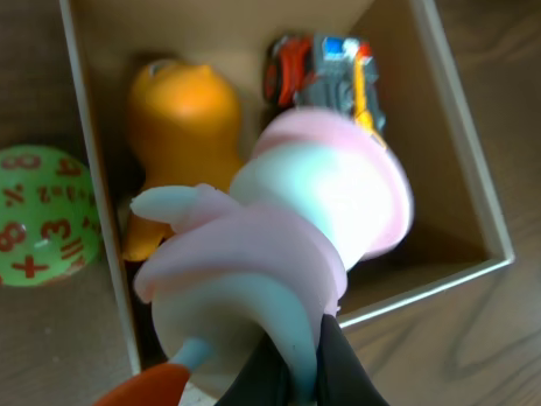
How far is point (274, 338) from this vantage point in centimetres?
7.7

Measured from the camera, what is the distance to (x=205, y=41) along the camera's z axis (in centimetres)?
26.2

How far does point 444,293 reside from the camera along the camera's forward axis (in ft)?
0.969

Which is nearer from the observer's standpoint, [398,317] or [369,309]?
[369,309]

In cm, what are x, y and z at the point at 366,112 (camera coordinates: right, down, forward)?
(5.6, -5.2, 21.6)

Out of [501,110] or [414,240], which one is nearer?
[414,240]

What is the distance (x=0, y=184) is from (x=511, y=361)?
370 millimetres

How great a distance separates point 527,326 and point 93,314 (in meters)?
0.340

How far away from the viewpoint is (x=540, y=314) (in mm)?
321

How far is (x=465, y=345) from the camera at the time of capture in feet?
0.954

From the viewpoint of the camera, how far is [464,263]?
0.222 metres

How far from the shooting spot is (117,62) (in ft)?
0.843

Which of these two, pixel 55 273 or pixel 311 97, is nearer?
pixel 55 273

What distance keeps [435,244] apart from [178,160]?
170 millimetres

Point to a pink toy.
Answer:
(307, 212)

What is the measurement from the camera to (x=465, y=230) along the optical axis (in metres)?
0.219

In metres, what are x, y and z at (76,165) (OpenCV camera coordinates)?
(-0.096, -0.019, 0.194)

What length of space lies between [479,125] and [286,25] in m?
0.213
